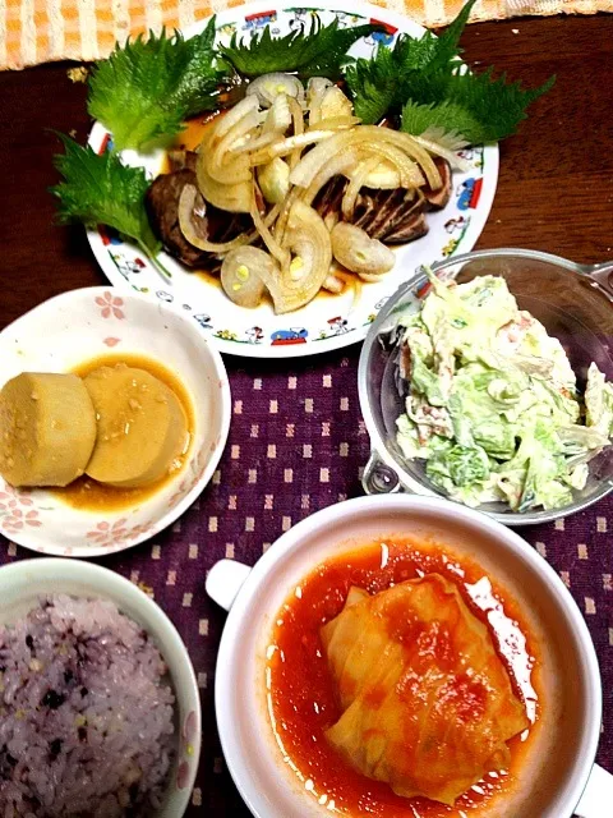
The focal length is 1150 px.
The breadth of the bowl handle at [226, 582] is about 0.02 metres.
Physically, the sliced onion at [359, 138] is about 0.06 metres in length.
The bowl handle at [226, 582] and the sliced onion at [359, 138] are 0.24 metres apart.
